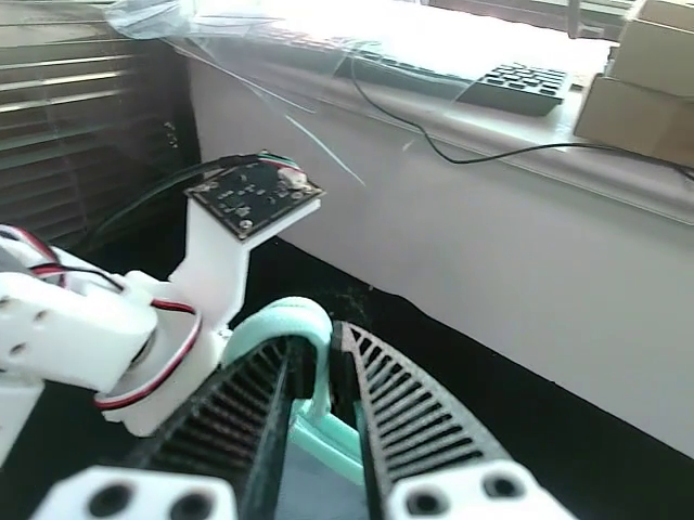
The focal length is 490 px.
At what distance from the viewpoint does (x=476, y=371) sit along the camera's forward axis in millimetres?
559

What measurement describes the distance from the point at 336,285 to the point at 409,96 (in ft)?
0.96

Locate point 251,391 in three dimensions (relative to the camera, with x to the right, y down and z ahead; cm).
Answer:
(-2.3, 2.8, 10.5)

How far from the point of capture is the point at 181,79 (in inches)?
26.22

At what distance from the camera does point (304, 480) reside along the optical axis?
44.1cm

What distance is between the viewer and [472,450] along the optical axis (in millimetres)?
87

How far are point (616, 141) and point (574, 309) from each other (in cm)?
16.0

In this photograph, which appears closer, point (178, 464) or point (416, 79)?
point (178, 464)

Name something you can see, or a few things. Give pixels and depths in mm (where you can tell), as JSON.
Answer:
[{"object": "pouch", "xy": [324, 449]}, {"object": "keyboard", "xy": [522, 87], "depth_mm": 429}]

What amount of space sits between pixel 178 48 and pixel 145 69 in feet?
0.28

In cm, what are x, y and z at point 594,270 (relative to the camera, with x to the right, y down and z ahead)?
(20.4, 0.9, 42.5)

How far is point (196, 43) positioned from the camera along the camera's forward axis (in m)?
0.54

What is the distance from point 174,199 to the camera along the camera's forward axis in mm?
761

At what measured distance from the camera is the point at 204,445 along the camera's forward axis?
89mm

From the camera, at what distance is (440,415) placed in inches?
3.77

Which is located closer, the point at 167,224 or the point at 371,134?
the point at 371,134

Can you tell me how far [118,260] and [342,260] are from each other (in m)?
0.31

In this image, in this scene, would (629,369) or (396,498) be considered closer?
(396,498)
